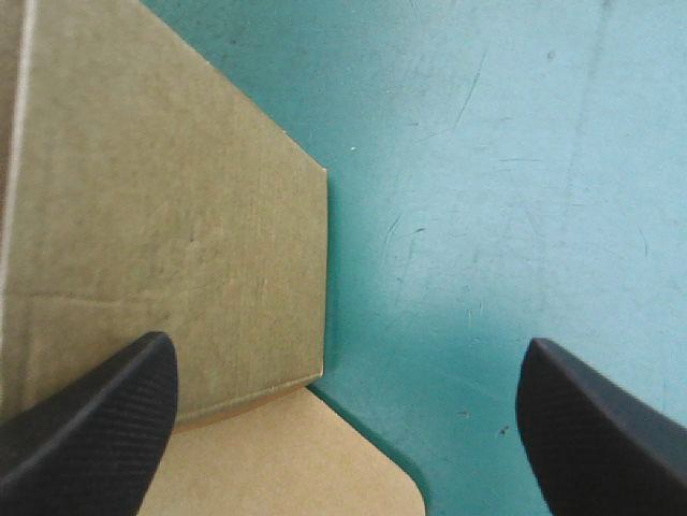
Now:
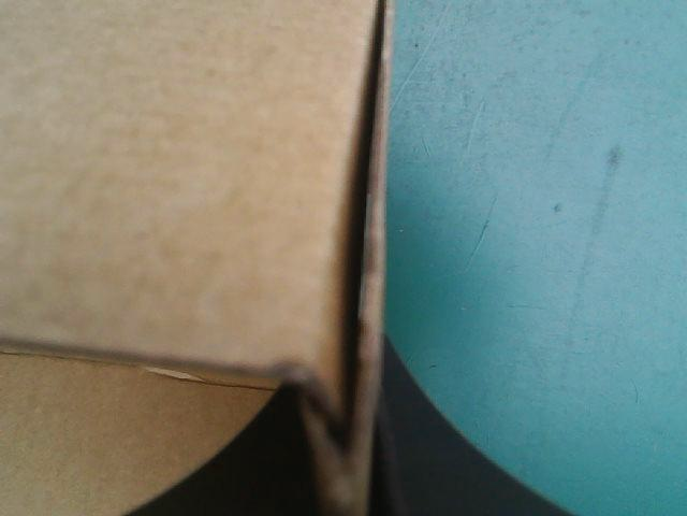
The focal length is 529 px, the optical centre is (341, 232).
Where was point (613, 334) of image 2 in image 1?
[616, 182]
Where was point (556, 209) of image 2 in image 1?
[550, 56]
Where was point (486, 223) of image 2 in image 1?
[477, 76]
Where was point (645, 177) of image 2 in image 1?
[642, 19]
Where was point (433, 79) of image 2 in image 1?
out of view
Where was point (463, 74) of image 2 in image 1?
out of view
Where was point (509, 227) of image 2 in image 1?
[500, 79]
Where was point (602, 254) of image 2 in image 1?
[601, 99]
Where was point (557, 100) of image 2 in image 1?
out of view
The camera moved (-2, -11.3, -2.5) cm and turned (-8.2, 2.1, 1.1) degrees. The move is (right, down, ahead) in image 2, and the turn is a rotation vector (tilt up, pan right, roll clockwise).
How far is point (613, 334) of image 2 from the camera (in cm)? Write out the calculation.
Same point in image 1: (616, 182)
Lens distortion: small
With the camera's turn undone = (616, 182) rotated by (8.2, -2.1, -1.1) degrees = (596, 100)
Disparity in y = 100 - 334 = -234 px
Pixels from centre = 100 - 232 = -132 px
Depth = (focal length · move down - pixels from centre · move ahead) / disparity = (529 · (-11.3) - (-132) · (-2.5)) / (-234) = (-5977.7 - 330) / (-234) = -6307.7 / (-234) = 27.0 cm
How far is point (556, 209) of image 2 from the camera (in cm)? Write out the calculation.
Same point in image 1: (550, 56)
Lens distortion: small
With the camera's turn undone = (550, 56) rotated by (8.2, -2.1, -1.1) degrees = (536, -34)
Disparity in y = -34 - 209 = -243 px
Pixels from centre = -34 - 232 = -266 px
Depth = (focal length · move down - pixels from centre · move ahead) / disparity = (529 · (-11.3) - (-266) · (-2.5)) / (-243) = (-5977.7 - 665) / (-243) = -6642.7 / (-243) = 27.3 cm
